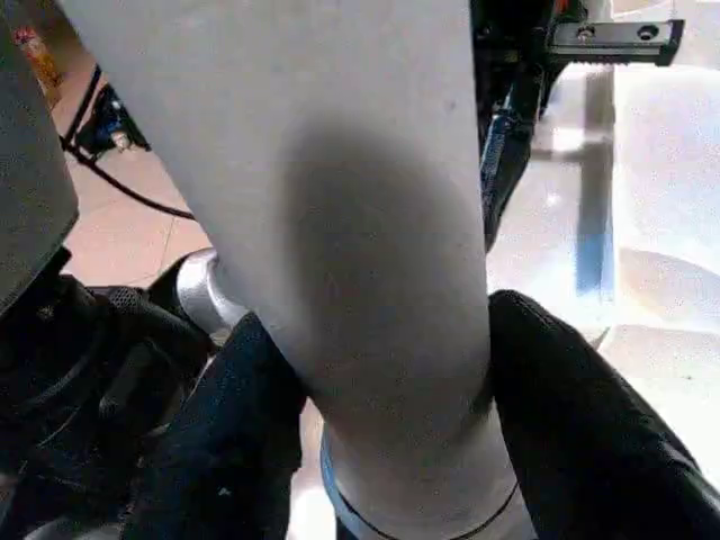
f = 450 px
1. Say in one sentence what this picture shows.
A close-up of a large, pale grey, tapering cylindrical part between two dark gripper fingers, with black mechanical parts around it.
2. Report the depth value at point column 321, row 214. In centimeters, please.
~5.9 cm
3. The point at column 336, row 168 — depth? In centimeters, please.
~5.5 cm
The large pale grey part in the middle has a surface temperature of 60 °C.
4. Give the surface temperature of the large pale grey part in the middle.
Its surface temperature is 60 °C.
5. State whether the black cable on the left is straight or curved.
Curved
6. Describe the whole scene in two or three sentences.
A smooth, light grey tapered part fills the middle of the view, with a dark finger on either side of its lower end. Black mechanical parts and a cable are visible to the left, above a tiled floor. The right side is brightly lit and mostly white, with a short metal bar with holes near the top.
